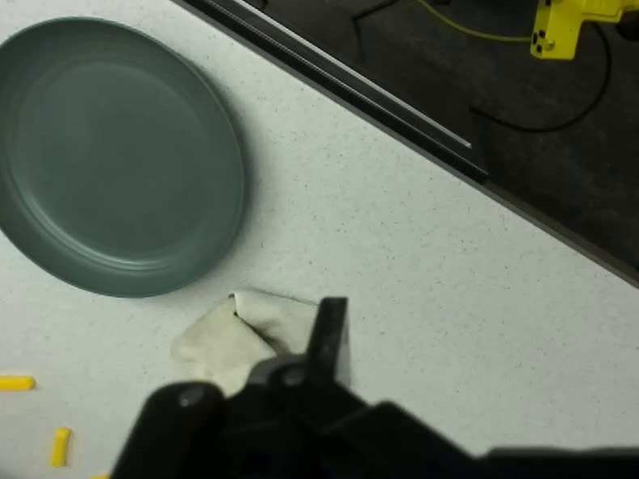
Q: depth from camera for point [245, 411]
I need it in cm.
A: Point [245, 411] sits about 10.9 centimeters away.
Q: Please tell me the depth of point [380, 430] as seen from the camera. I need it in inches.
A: 3.5 inches.
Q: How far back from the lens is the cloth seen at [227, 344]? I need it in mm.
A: Looks like 575 millimeters.
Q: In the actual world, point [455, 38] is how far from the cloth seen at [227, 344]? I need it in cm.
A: They're about 97.5 centimeters apart.
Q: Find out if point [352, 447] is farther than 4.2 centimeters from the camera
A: Yes
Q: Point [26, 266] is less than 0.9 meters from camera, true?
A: Yes
